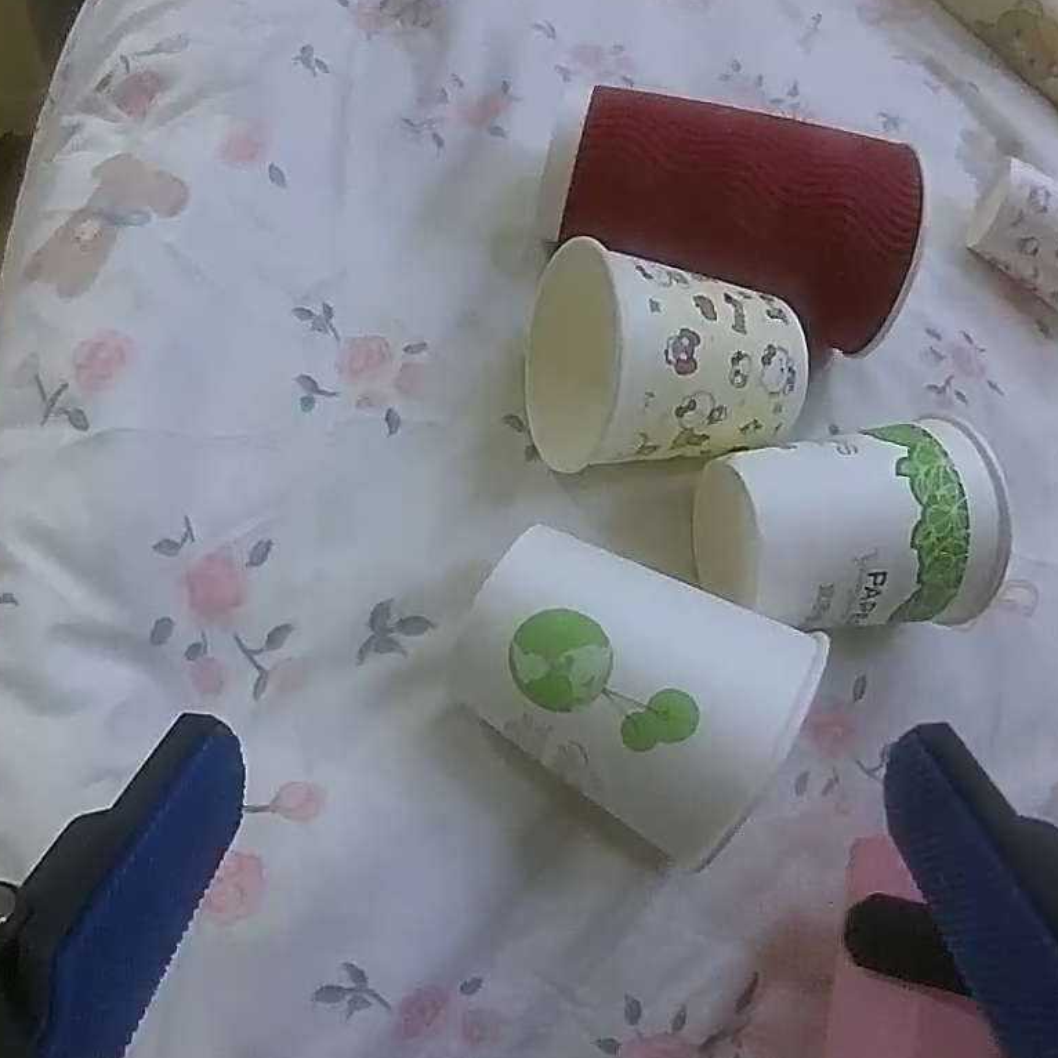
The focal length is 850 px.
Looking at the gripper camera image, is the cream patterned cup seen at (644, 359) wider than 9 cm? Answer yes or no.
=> no
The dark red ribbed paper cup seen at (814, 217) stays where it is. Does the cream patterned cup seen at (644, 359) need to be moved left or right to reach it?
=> right
